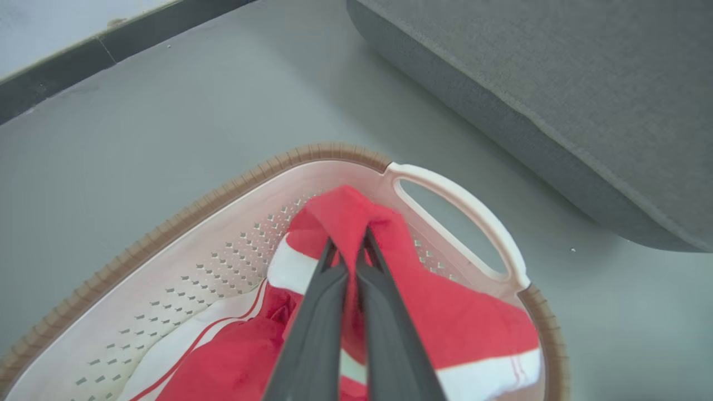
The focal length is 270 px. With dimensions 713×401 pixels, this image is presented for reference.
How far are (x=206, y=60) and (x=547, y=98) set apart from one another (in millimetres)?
490

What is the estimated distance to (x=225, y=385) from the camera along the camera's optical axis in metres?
0.181

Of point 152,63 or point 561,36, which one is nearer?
point 561,36

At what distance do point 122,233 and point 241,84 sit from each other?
27.2 cm

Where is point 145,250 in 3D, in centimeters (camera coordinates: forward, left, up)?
(15.5, 12.4, -2.2)

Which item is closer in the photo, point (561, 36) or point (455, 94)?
point (561, 36)

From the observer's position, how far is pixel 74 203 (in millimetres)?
321

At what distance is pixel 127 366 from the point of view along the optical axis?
0.195 metres

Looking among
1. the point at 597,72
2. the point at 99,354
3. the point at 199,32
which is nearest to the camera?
the point at 99,354

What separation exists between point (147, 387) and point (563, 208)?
1.706 ft

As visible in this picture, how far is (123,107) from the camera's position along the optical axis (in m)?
0.384

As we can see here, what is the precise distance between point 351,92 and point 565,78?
0.970 feet

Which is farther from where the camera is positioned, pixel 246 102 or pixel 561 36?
pixel 246 102

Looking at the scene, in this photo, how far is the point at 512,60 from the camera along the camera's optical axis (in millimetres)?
255

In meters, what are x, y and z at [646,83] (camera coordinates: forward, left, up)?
(0.192, -0.223, 0.099)

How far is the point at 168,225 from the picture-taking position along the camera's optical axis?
15.6 centimetres

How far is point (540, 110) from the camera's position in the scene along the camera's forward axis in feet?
0.873

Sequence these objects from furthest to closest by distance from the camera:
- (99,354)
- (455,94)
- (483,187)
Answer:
(483,187) → (455,94) → (99,354)

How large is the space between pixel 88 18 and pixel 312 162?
45.9 cm

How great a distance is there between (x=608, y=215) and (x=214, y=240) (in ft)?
1.334

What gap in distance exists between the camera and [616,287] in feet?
1.164

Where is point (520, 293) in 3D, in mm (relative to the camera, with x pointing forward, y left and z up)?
(167, -103, -51)

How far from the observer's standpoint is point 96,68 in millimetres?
400
